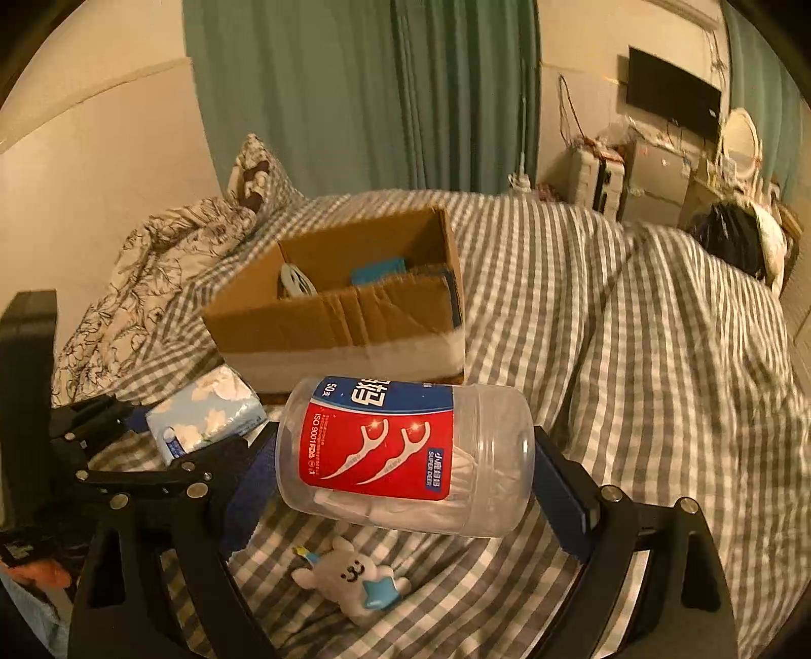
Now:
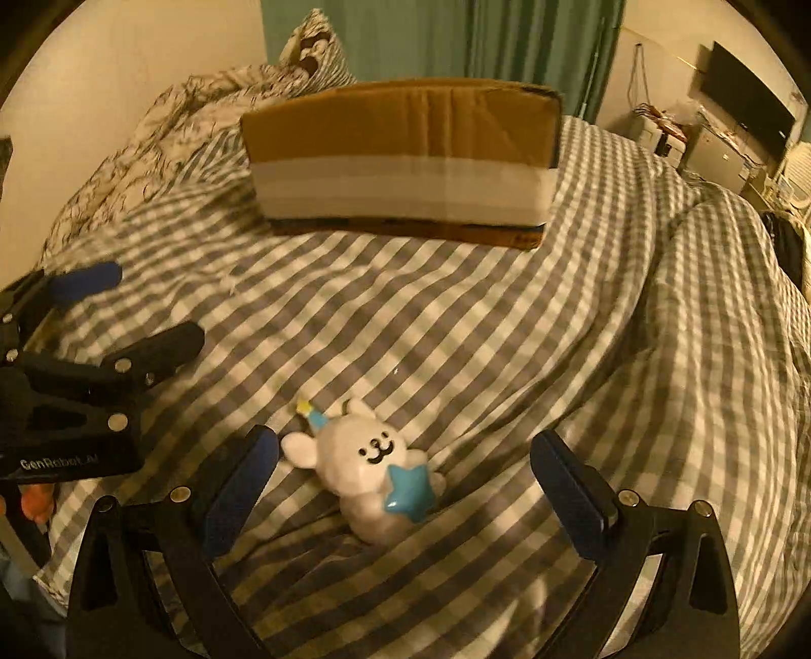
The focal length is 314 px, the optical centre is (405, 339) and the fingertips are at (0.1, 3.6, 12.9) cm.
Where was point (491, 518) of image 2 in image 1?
[437, 602]
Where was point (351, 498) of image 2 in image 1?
[342, 602]
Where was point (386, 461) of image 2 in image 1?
[360, 578]
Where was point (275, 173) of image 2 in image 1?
[236, 362]
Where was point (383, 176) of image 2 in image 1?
[323, 364]
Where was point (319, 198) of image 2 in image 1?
[276, 379]
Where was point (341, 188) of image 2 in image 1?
[291, 373]
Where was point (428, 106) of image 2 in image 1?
[343, 308]
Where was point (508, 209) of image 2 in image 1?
[428, 369]
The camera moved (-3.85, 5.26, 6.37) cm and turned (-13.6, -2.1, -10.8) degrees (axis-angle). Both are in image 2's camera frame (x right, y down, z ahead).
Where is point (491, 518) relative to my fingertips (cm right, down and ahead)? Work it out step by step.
Match in image 1: (437, 602)
Lens distortion: too large to triangulate
Depth by eye ~ 11.1 cm
Right of the camera ~ 3.6 cm
Down from the camera ~ 7.4 cm
From the fingertips = (right, down, depth) - fingertips = (3.6, 7.4, 11.1) - (0.1, 3.6, 12.9) = (3.5, 3.8, -1.8) cm
Is that point where the fingertips would close? no
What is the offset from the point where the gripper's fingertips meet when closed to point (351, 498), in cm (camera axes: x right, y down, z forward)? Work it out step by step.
Match in image 1: (342, 602)
Lens distortion: too large to triangulate
Depth by eye ~ 11.4 cm
Right of the camera ~ -2.2 cm
Down from the camera ~ 6.4 cm
From the fingertips = (right, down, depth) - fingertips = (-2.2, 6.4, 11.4) - (0.1, 3.6, 12.9) = (-2.3, 2.8, -1.5) cm
Is that point where the fingertips would close? no
